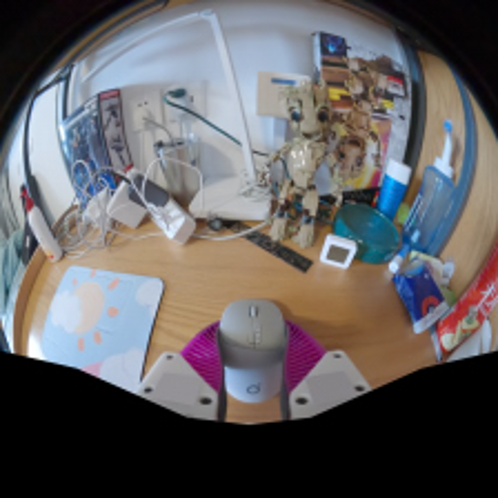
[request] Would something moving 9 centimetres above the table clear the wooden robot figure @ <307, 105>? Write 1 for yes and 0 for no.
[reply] 0
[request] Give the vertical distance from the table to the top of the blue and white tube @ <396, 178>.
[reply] It reaches 12.7 centimetres.
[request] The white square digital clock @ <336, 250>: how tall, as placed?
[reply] Its top is 4.5 centimetres up.
